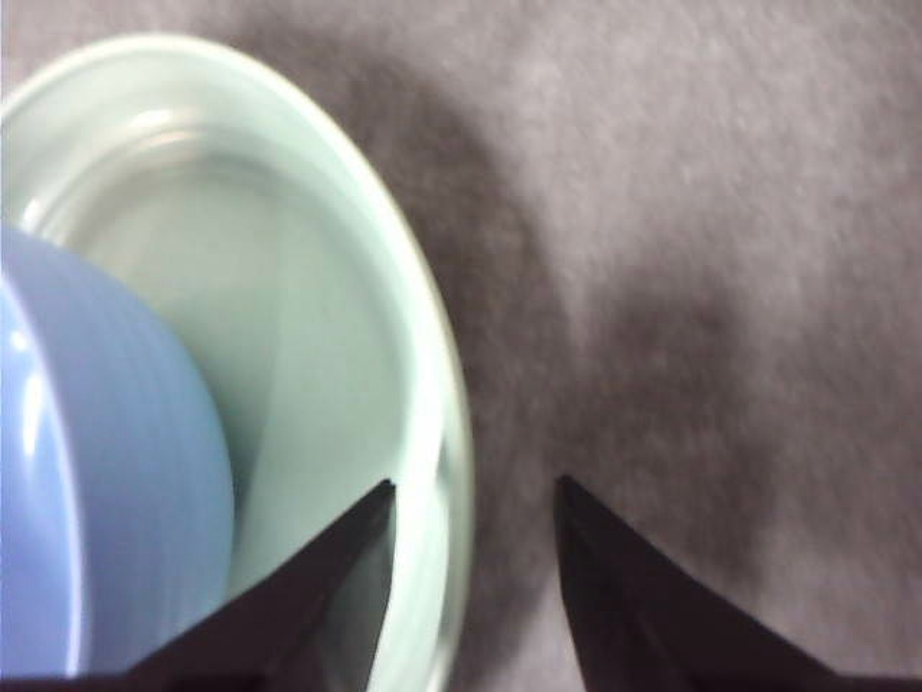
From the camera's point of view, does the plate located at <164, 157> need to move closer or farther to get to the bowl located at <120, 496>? closer
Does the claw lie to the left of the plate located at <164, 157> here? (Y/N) N
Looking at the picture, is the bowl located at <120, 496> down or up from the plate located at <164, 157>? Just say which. down
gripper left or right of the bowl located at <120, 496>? right
